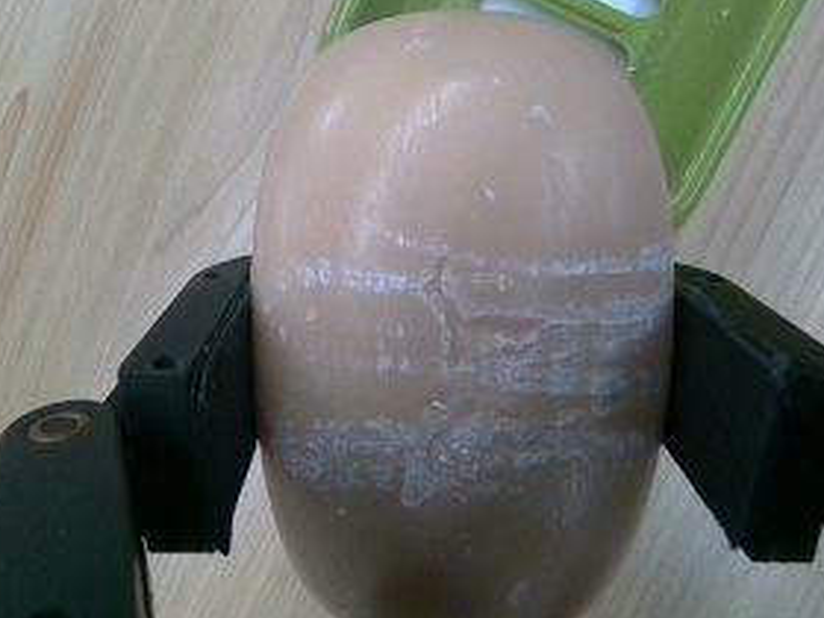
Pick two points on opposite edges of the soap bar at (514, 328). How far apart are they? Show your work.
Real size ≈ 5.6 cm
Edge pixels: (254, 328), (669, 328)
Size in pixels = 669 - 254 = 415 px
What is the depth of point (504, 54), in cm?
8.0
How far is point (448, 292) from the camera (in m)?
0.076
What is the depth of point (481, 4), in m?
0.161
